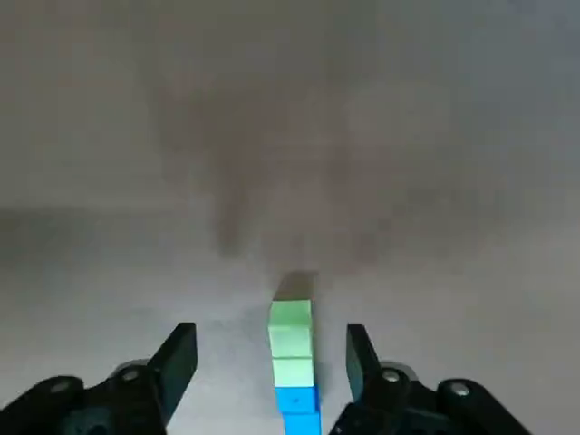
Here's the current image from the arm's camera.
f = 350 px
Q: Check which is nearer my gripper tips — the blue cube at 297,402 or the green cube at 292,336.
A: the green cube
B: the blue cube
A: A
